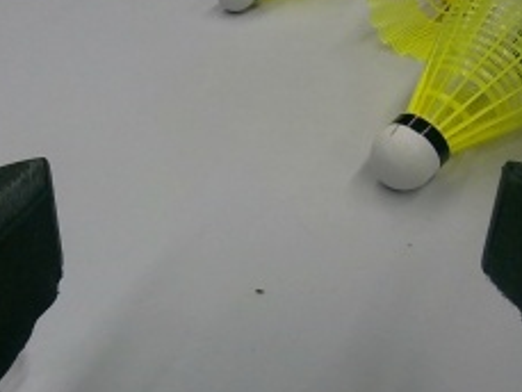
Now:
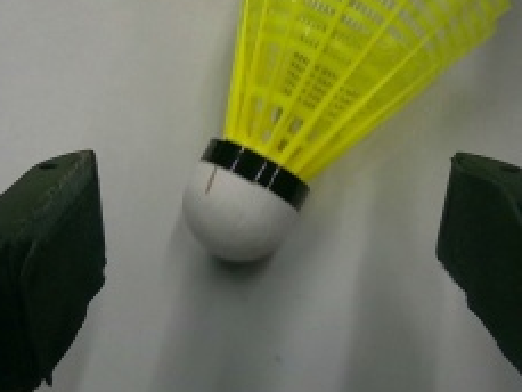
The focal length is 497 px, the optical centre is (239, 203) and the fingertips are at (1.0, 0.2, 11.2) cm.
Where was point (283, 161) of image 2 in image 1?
[439, 128]
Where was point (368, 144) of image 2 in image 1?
[488, 154]
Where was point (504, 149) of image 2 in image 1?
out of view
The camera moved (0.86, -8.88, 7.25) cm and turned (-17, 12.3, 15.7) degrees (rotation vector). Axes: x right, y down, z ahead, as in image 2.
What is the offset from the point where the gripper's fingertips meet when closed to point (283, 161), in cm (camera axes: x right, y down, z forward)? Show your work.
Match in image 1: (439, 128)
Lens distortion: small
Without the rotation = (439, 128) rotated by (17, -12.3, -15.7) degrees = (289, -66)
Shift in y = -66 - 161 = -227 px
Pixels from centre = -66 - 203 = -269 px
Depth = (focal length · move down - pixels from centre · move ahead) / shift = (497 · (-8.88) - (-269) · 7.25) / (-227) = (-4413.36 - (-1950.25)) / (-227) = -2463.11 / (-227) = 10.9 cm
Right of the camera = (x - centre x) · depth / focal length = (283 - 239) · 10.9 / 497 = 1.0 cm
Down from the camera = (y - centre y) · depth / focal length = (161 - 203) · 10.9 / 497 = -0.9 cm
From the fingertips = (right, down, depth) - fingertips = (1.0, -0.9, 10.9) - (1.0, 0.2, 11.2) = (0.0, -1.1, -0.3) cm
Between the fingers? maybe
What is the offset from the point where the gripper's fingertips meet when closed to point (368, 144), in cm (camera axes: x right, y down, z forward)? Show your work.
Match in image 1: (488, 154)
Lens distortion: small
Without the rotation = (488, 154) rotated by (17, -12.3, -15.7) degrees = (340, -47)
Shift in y = -47 - 144 = -191 px
Pixels from centre = -47 - 203 = -250 px
Depth = (focal length · move down - pixels from centre · move ahead) / shift = (497 · (-8.88) - (-250) · 7.25) / (-191) = (-4413.36 - (-1812.5)) / (-191) = -2600.86 / (-191) = 13.6 cm
Right of the camera = (x - centre x) · depth / focal length = (368 - 239) · 13.6 / 497 = 3.5 cm
Down from the camera = (y - centre y) · depth / focal length = (144 - 203) · 13.6 / 497 = -1.6 cm
From the fingertips = (right, down, depth) - fingertips = (3.5, -1.6, 13.6) - (1.0, 0.2, 11.2) = (2.5, -1.8, 2.4) cm
Between the fingers? no
